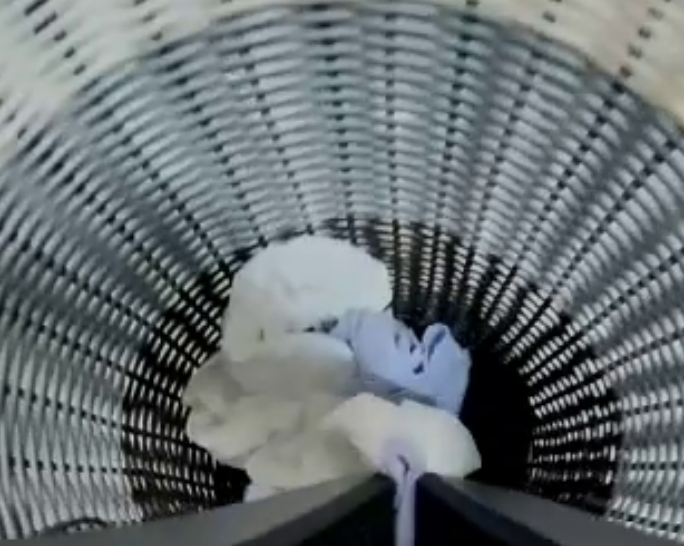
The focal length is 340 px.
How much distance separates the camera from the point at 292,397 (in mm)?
253

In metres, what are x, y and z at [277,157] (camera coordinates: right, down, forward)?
(-0.041, -0.072, 0.210)

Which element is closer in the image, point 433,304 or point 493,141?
point 493,141

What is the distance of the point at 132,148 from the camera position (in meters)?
0.176

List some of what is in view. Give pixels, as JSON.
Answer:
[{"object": "pale blue garment", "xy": [399, 524]}]

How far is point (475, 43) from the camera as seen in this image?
13.2 centimetres

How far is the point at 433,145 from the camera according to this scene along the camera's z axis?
0.610 ft

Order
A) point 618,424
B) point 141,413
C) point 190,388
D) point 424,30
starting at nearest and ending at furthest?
1. point 424,30
2. point 618,424
3. point 141,413
4. point 190,388

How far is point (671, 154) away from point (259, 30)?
7.72 inches

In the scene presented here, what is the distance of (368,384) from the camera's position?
0.232m

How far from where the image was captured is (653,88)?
0.093 m

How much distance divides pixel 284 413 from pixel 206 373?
73 mm

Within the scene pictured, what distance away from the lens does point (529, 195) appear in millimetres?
175

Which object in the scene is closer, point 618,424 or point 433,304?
point 618,424

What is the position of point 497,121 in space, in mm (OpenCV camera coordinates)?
(78, -81, 158)

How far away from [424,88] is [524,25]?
57 mm

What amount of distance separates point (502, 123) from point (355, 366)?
0.612ft

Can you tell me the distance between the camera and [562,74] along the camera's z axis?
0.121 meters
